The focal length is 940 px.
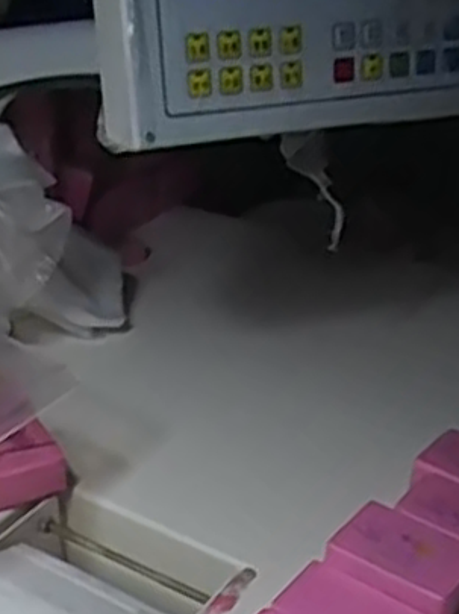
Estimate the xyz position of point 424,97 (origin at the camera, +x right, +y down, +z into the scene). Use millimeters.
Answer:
(111, -117, 575)

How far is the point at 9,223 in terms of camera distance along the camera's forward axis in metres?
0.635

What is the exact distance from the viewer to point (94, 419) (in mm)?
607

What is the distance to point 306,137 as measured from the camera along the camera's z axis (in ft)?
1.926

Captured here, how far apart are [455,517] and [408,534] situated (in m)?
0.030

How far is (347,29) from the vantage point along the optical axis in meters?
0.545

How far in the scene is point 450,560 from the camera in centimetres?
47.7

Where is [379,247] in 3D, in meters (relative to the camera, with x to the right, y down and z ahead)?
(0.133, -0.050, 0.874)

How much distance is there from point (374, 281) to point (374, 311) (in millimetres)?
28

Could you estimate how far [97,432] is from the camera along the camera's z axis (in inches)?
23.79

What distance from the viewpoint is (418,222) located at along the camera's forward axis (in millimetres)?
1039

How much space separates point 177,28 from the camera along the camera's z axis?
0.495 meters

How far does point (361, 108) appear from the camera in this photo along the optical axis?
1.851 ft

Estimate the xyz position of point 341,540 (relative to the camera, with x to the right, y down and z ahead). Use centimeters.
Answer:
(5.8, 12.2, 48.6)
